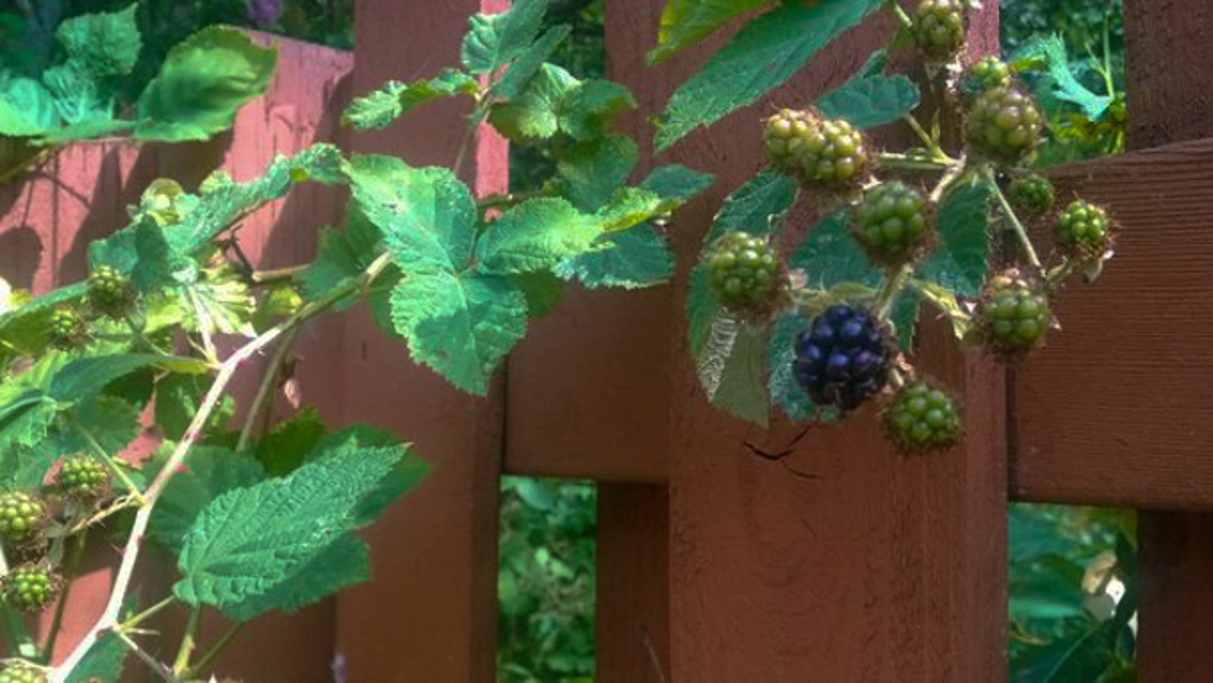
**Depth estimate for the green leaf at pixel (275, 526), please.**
51.0 cm.

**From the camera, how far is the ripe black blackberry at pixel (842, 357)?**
40.3 cm.

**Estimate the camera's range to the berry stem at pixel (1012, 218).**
42.8 cm.

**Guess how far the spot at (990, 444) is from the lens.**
50.1 cm.

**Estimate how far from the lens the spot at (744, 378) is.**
47.7 cm.

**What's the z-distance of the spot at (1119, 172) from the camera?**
48.7 cm.

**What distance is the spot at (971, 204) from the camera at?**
44.0 cm.

